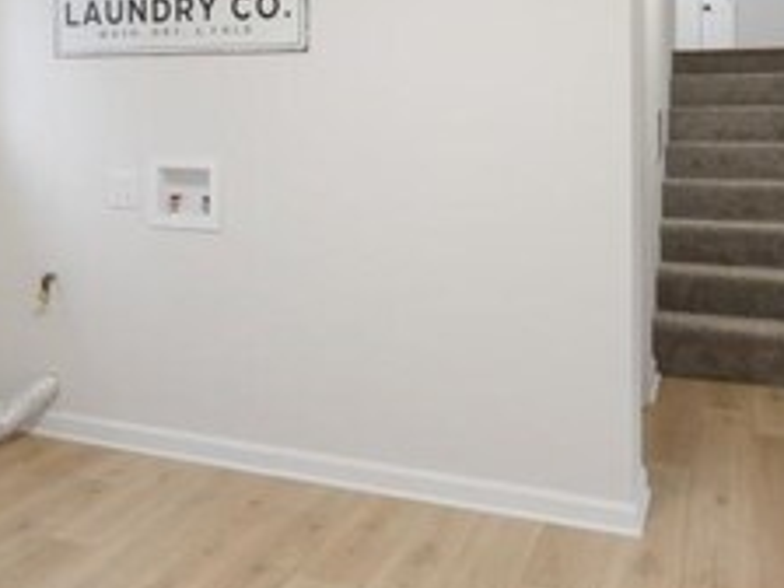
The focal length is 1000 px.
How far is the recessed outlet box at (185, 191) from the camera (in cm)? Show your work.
Edge pixels: (150, 197), (220, 197)
Actual size ≈ 26.6 cm
Apparent size = 220 - 150 = 70 px
Distance from the camera = focal length · actual size / apparent size = 1000 · 26.6 / 70 = 380.0 cm
